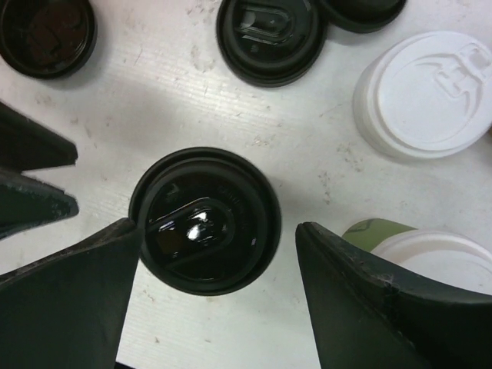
Prompt: In standard pixel coordinates, does the black lid near (204, 209) have a smaller x-coordinate than the white lid near (437, 254)?
1) yes 2) no
Response: 1)

Prompt: When passing the white lid near (437, 254) over to the black lid near (204, 209), does the object travel rightward in the photo?
1) yes 2) no
Response: 2)

